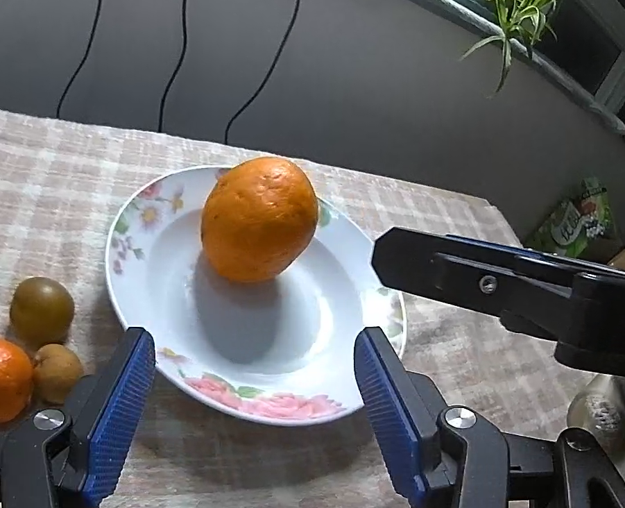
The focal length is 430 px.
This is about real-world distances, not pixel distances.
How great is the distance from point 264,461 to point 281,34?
1.338 feet

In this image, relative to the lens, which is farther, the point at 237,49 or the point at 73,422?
the point at 237,49

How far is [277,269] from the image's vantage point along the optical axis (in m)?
0.237

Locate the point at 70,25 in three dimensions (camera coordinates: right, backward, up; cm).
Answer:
(-24.3, -34.1, 23.5)

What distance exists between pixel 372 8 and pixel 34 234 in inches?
16.14

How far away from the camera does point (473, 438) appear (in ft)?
0.245

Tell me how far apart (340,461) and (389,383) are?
135 millimetres

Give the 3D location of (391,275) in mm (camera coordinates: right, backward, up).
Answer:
(25, -131, -7)

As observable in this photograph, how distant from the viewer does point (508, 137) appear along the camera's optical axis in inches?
24.56

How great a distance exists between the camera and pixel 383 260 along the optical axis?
13.2 centimetres

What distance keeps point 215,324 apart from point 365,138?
40.0cm

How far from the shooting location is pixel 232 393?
185 mm

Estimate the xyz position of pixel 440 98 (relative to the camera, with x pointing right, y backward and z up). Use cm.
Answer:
(17.9, -53.8, 20.6)

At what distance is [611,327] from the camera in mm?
77

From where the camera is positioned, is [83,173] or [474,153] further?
[474,153]

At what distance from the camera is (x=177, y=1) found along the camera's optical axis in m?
0.361

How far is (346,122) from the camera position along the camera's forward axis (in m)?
0.530

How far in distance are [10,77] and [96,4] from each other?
5.31 inches

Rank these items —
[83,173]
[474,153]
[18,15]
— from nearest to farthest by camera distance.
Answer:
1. [83,173]
2. [18,15]
3. [474,153]

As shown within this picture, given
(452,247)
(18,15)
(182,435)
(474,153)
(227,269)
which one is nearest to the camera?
(452,247)

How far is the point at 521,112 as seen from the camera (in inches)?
23.27

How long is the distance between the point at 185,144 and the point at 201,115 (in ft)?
0.470

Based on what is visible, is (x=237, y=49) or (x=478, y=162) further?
(x=478, y=162)
